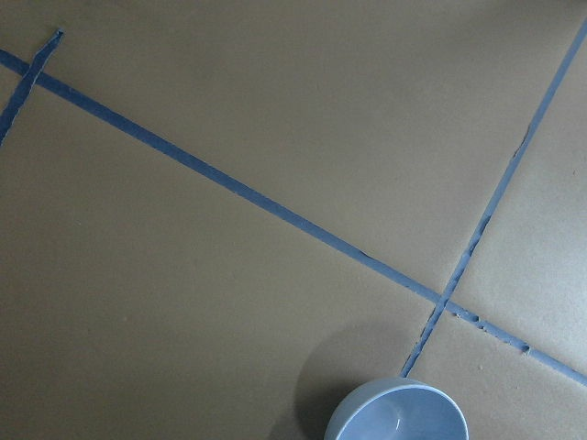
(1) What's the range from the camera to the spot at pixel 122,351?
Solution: Seen from the camera, the spot at pixel 122,351 lies at a depth of 345 mm.
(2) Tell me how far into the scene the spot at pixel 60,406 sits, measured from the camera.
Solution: The range from the camera to the spot at pixel 60,406 is 337 mm.
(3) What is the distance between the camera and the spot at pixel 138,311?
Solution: The camera is separated from the spot at pixel 138,311 by 345 mm.
